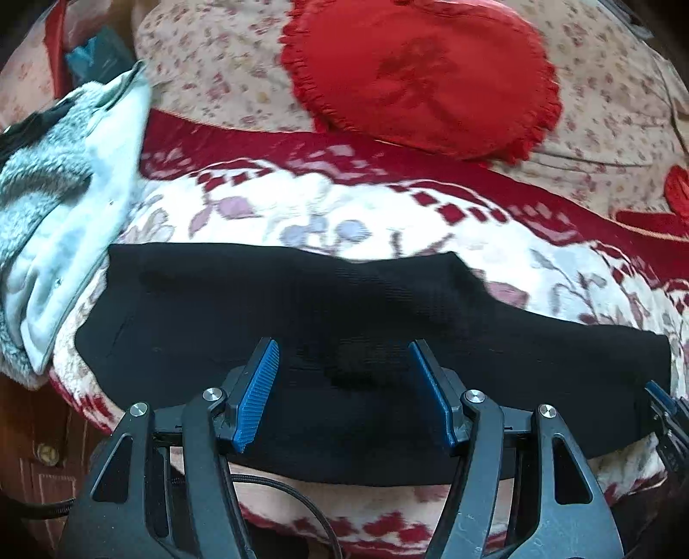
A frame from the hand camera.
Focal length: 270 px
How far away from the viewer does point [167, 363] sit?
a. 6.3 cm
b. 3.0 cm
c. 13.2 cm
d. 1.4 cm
c
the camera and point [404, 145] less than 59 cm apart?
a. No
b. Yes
b
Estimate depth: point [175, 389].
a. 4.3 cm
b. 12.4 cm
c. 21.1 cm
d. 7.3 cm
b
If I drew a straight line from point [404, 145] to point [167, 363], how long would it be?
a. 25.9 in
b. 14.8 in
b
